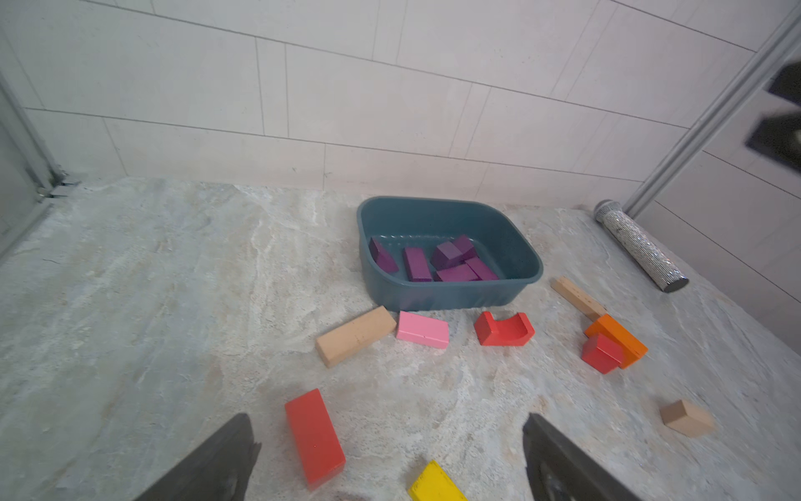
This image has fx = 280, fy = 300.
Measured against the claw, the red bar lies left.
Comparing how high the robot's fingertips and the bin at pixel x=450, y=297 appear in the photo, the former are lower.
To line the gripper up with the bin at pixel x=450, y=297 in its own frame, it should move 6.7 cm to the right and 10.2 cm down.
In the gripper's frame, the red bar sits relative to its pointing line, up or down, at 13.4 cm down.
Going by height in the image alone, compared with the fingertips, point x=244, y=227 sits higher.
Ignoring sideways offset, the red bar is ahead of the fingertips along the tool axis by 7.7 cm.
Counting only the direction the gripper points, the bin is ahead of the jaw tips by 21.0 cm.
